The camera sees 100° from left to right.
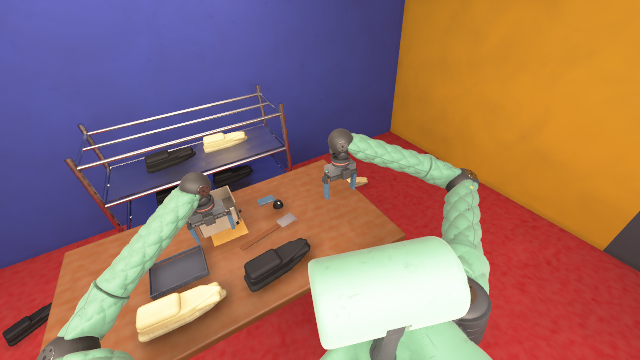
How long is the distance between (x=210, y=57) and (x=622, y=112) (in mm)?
2740

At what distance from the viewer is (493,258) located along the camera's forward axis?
6.334ft

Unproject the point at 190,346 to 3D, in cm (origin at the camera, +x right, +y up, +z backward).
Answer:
(-40.1, -51.5, -83.3)

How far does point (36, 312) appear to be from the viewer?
5.698 feet

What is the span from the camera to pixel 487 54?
7.065 feet

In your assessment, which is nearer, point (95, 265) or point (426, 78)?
point (95, 265)

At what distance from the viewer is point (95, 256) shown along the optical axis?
1.13 meters

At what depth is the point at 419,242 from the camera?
38.2cm

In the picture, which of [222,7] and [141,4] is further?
[222,7]

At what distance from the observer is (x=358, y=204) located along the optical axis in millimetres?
1294

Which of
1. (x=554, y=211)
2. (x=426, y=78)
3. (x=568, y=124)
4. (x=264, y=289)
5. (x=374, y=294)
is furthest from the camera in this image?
(x=426, y=78)

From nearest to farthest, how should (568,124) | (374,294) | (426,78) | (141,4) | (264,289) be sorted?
(374,294), (264,289), (141,4), (568,124), (426,78)

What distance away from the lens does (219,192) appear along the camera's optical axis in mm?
1196

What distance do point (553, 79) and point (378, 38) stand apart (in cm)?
152.8

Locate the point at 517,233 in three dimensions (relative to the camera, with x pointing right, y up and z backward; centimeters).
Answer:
(153.7, -41.6, -209.4)

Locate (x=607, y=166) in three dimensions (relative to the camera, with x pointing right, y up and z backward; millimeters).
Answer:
(1867, 88, -1748)

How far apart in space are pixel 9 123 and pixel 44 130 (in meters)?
0.16

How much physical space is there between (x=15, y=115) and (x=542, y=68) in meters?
3.50

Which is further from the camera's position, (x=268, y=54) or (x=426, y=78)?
(x=426, y=78)

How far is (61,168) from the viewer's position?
196.2 cm

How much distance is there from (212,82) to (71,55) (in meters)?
0.84

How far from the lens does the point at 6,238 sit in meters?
2.02

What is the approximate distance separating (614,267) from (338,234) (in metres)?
2.06
